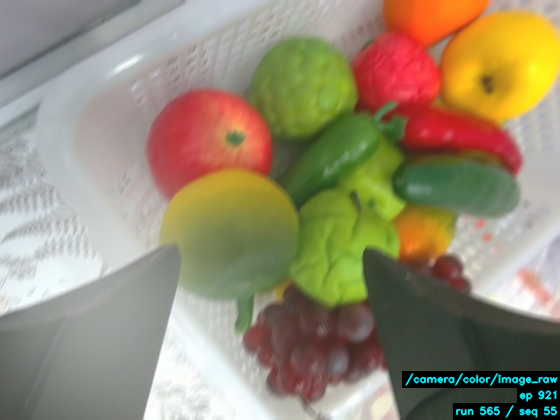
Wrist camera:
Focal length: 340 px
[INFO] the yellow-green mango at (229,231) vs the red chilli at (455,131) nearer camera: yellow-green mango
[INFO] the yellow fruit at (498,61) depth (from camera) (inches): 9
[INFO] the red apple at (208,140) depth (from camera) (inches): 7
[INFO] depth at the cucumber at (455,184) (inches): 8
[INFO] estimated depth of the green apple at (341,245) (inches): 7
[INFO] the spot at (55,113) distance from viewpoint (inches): 5
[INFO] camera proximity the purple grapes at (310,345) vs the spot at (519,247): purple grapes at (310,345)
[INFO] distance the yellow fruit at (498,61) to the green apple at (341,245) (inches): 6
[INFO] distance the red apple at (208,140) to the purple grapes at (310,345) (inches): 5
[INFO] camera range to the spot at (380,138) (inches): 8
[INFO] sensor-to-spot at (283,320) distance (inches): 8
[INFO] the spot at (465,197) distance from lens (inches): 9
